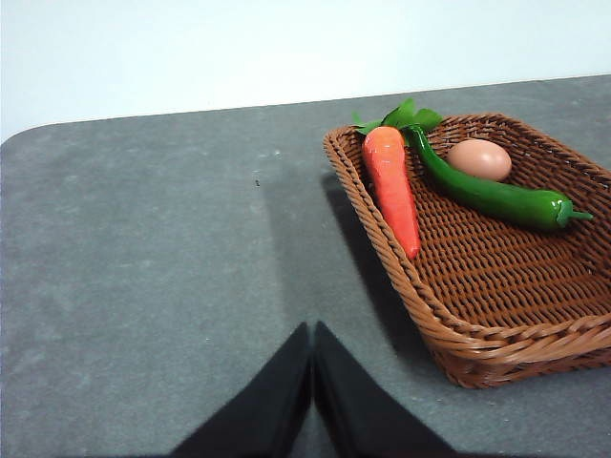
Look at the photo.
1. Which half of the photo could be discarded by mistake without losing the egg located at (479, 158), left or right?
left
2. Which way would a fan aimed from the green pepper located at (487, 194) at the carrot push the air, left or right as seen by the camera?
left
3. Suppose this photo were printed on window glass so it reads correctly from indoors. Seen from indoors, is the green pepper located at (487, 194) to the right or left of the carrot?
right
